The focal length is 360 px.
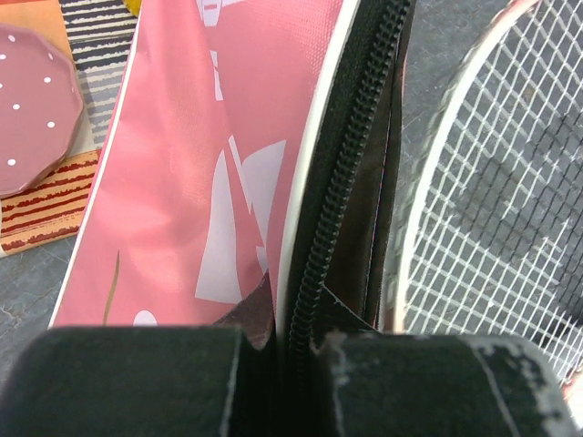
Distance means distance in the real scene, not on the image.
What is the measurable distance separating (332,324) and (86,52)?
435mm

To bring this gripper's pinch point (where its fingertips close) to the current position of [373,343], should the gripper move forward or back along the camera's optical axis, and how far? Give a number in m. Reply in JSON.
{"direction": "back", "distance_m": 0.116}

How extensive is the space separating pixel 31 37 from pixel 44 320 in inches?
11.25

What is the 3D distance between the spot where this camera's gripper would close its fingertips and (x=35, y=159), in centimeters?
31.2

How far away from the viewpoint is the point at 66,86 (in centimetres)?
35.6

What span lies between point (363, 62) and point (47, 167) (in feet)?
1.18

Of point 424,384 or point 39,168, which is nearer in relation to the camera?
point 424,384

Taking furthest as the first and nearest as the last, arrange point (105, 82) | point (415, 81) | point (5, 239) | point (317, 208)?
point (415, 81)
point (105, 82)
point (5, 239)
point (317, 208)

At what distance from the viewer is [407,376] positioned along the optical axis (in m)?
0.03

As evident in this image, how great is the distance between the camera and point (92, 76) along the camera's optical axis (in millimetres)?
377

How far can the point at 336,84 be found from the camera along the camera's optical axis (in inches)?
2.87

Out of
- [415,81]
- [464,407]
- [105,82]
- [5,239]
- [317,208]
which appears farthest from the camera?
[415,81]

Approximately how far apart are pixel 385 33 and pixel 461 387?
0.216 ft

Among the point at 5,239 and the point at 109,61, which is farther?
the point at 109,61

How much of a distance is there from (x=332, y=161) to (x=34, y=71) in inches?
16.35

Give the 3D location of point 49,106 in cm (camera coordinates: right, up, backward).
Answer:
(-24.4, 11.2, -34.8)

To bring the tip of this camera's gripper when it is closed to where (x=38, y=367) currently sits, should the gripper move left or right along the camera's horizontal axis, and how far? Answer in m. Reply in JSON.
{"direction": "left", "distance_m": 0.022}

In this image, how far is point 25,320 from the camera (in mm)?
309

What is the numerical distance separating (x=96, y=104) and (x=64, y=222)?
13.1 cm

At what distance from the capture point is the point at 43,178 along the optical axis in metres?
0.34

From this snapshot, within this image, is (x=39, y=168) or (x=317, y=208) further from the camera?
(x=39, y=168)

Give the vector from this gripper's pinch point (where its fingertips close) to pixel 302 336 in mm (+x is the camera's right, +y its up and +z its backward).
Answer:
(3, -5, 77)

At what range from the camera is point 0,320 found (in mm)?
306

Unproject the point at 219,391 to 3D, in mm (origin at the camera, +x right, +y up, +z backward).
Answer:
(-7, -15, -32)

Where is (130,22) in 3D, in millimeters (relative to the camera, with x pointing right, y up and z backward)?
(-188, 224, -401)

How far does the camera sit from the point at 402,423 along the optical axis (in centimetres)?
2.9

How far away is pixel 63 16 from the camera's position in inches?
15.36
